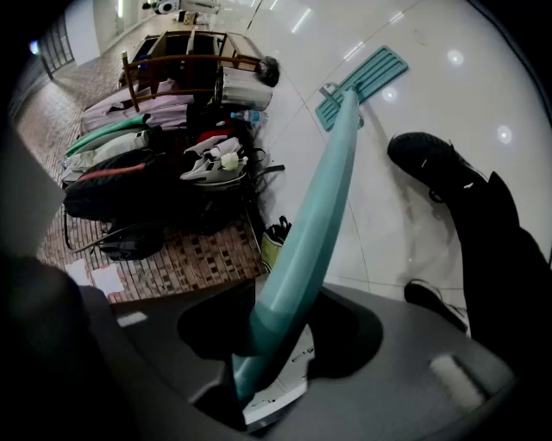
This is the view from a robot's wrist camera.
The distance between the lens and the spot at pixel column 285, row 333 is 62 millimetres.
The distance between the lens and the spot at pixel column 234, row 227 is 980 millimetres.
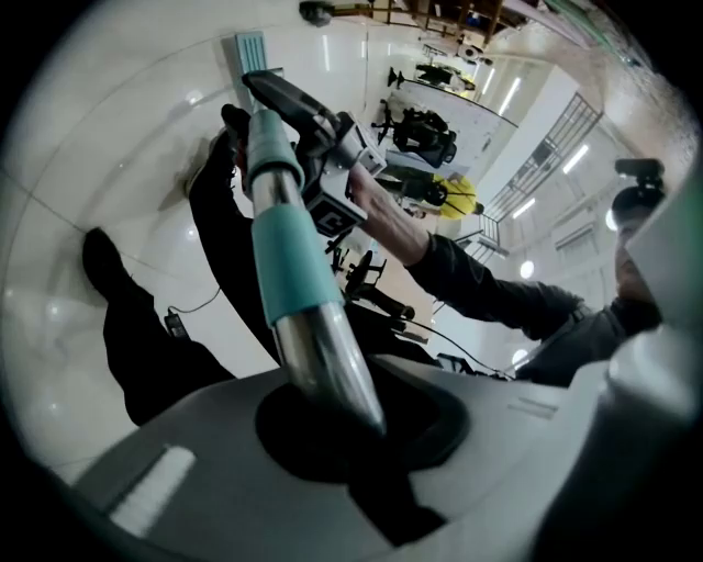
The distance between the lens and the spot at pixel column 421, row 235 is 251 millimetres.
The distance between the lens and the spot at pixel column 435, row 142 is 1515 millimetres.
